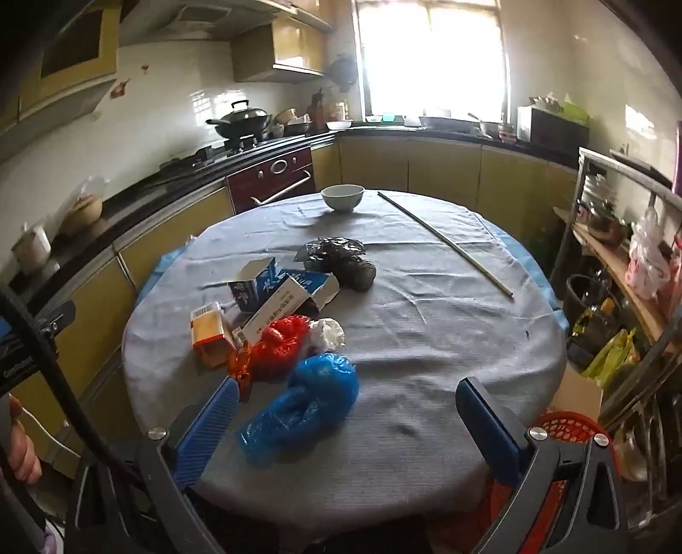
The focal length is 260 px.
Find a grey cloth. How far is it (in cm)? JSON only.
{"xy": [426, 324], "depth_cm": 34.4}
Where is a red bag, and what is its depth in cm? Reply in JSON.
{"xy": [277, 345], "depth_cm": 28.8}
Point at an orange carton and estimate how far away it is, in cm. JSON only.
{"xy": [207, 328], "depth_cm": 30.3}
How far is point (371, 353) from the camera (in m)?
0.316
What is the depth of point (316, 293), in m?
0.357
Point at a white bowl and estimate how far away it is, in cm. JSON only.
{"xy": [342, 197], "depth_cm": 62.1}
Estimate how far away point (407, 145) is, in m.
1.282
